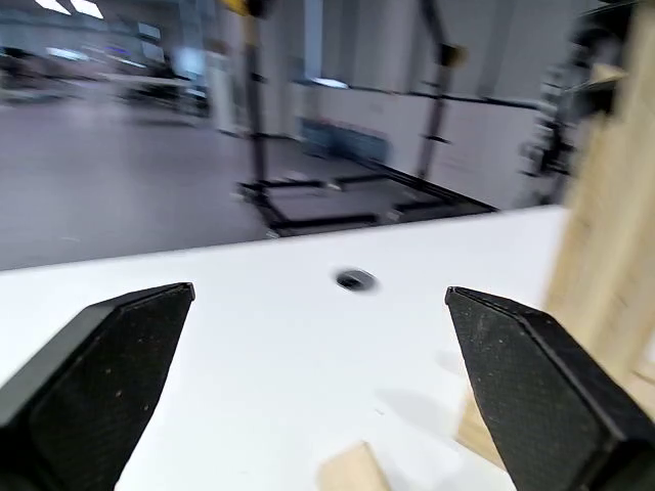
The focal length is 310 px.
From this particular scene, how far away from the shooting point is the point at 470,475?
0.205 meters

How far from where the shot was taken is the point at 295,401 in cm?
24.3

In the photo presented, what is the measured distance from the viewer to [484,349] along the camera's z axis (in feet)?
0.256

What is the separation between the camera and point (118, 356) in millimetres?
65

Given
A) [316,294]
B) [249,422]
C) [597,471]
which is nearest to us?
[597,471]

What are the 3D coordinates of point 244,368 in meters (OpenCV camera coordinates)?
(-0.071, 0.087, 0.266)

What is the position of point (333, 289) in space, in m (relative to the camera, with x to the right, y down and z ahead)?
(0.007, 0.028, 0.382)

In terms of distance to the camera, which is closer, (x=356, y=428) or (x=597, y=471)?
(x=597, y=471)

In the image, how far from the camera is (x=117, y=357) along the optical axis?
65 millimetres

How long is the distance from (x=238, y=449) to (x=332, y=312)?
6.53 inches

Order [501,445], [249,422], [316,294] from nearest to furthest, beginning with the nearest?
[501,445] < [249,422] < [316,294]

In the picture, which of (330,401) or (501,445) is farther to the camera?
(330,401)

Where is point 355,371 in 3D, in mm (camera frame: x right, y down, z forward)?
(25, 92, 274)

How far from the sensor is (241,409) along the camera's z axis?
23.3cm

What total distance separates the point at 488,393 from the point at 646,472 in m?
0.030

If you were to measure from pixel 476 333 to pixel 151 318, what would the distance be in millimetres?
82

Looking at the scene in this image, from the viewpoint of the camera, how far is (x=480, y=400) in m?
0.079

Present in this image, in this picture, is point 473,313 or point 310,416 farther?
point 310,416

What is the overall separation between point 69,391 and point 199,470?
0.594ft

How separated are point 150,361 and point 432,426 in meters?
0.220

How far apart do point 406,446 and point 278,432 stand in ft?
0.297

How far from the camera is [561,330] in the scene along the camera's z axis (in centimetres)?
6.4

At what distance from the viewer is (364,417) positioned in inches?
9.24
